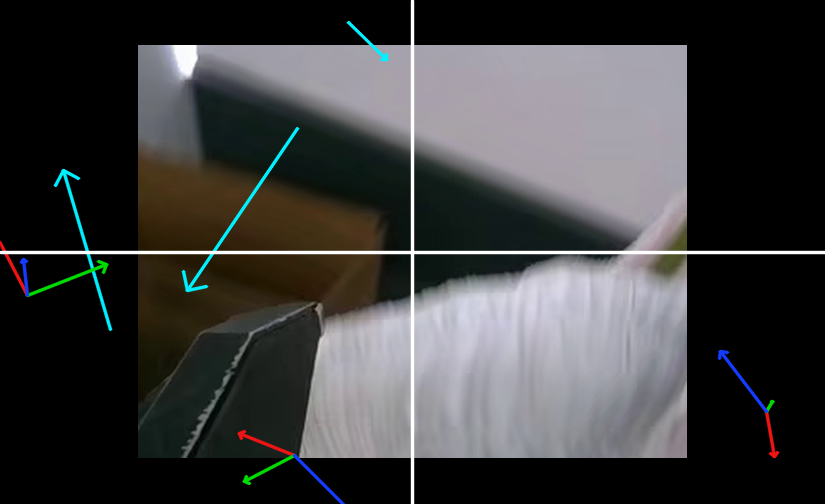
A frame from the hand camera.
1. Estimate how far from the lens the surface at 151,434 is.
Approx. 64 millimetres.
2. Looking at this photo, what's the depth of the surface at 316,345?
Approx. 103 millimetres.
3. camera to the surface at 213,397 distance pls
Approx. 68 millimetres.
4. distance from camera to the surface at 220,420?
Approx. 66 millimetres.
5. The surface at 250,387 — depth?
Approx. 74 millimetres.
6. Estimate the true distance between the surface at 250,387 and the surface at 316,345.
Approx. 30 millimetres.
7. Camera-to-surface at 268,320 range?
Approx. 89 millimetres.
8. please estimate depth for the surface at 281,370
Approx. 85 millimetres.
